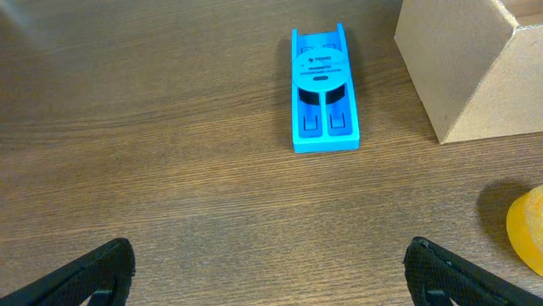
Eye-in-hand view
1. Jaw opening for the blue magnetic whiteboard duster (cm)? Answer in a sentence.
The blue magnetic whiteboard duster measures 5.0 cm across.
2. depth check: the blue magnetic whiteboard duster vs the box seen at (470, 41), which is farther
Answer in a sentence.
Comparing how far the blue magnetic whiteboard duster and the box seen at (470, 41) are from the camera, the farther is the blue magnetic whiteboard duster.
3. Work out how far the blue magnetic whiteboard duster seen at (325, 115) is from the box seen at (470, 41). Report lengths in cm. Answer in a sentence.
The segment joining the blue magnetic whiteboard duster seen at (325, 115) and the box seen at (470, 41) has a length of 10.3 cm.
